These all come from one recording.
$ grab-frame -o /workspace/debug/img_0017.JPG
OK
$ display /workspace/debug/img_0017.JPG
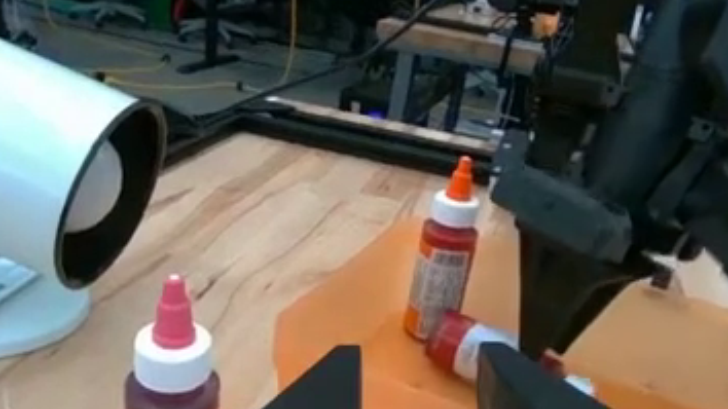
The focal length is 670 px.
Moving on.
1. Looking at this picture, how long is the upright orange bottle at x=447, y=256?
It's 12.3 centimeters long.
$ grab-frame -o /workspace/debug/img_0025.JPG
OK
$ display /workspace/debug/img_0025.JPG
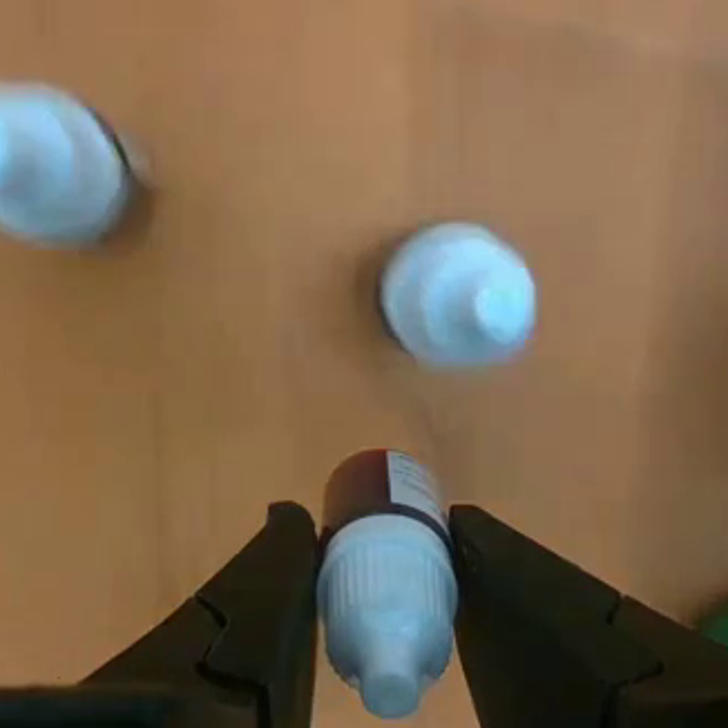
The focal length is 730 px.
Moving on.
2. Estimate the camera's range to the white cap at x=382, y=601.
Maybe 8.7 centimeters.
